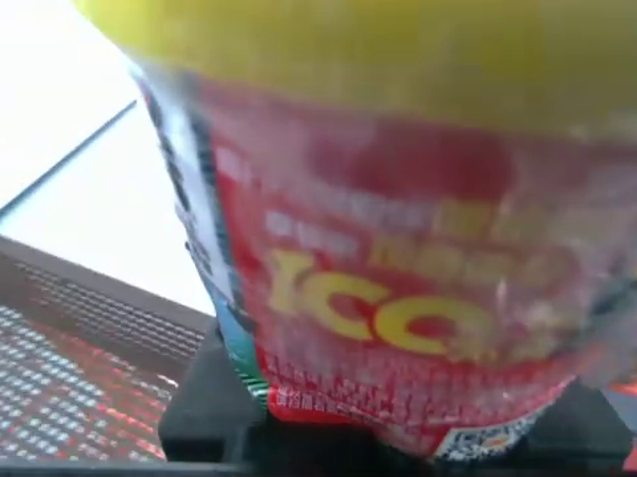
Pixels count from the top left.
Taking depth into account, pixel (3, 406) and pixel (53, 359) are 56mm apart.
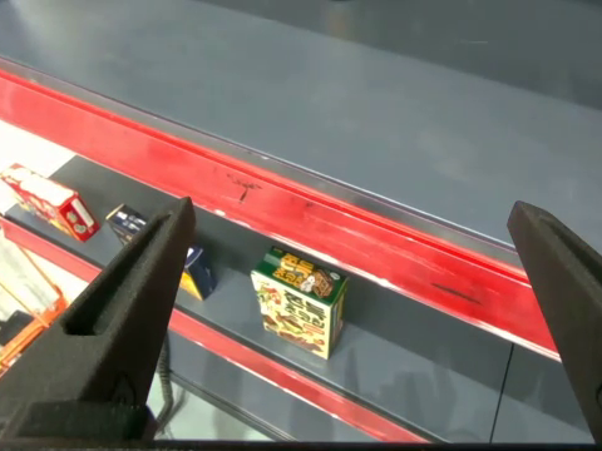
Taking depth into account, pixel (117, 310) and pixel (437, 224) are 183mm apart.
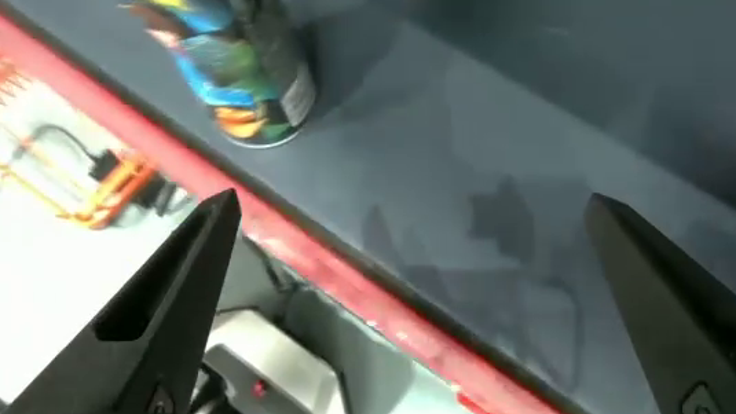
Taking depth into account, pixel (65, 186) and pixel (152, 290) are 1429mm apart.
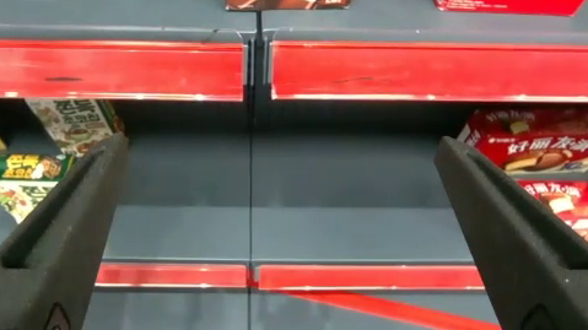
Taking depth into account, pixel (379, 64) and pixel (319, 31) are 50mm apart.
